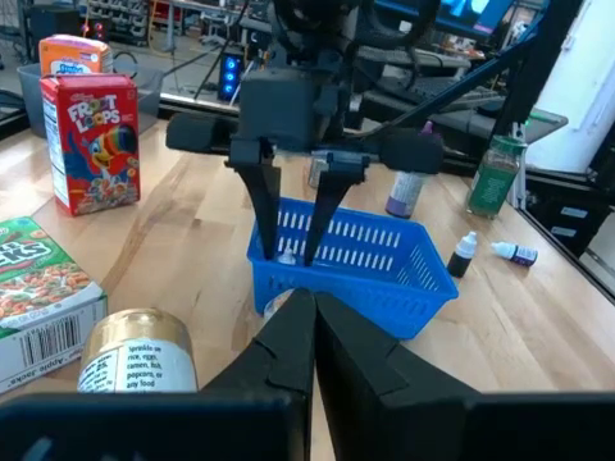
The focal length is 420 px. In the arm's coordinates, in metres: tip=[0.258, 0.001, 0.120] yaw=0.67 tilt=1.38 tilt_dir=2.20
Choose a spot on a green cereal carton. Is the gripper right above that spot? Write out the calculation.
Green cereal carton: at (17, 301)
Spot straight below the gripper: below the picture
Offset right in the picture ≈ -0.152 m
Offset up in the picture ≈ 0.113 m
Picture right, in the arm's axes = (cos(yaw), sin(yaw)) = (cos(0.67), sin(0.67)) = (0.784, 0.621)
Picture up, in the arm's axes = (-sin(yaw), cos(yaw)) = (-0.621, 0.784)
Move = offset right * picture right + offset up * picture up = -0.152 * (0.784, 0.621) + 0.113 * (-0.621, 0.784) = (-0.189, -0.006) m
Target = tip + move = (0.258, 0.001) + (-0.189, -0.006) = (0.069, -0.005) m
Distance to move = sqrt((-0.189)^2 + (-0.006)^2) = 0.189 m
Lined up (within 0.02 m)? 0.189 >= 0.02, so no
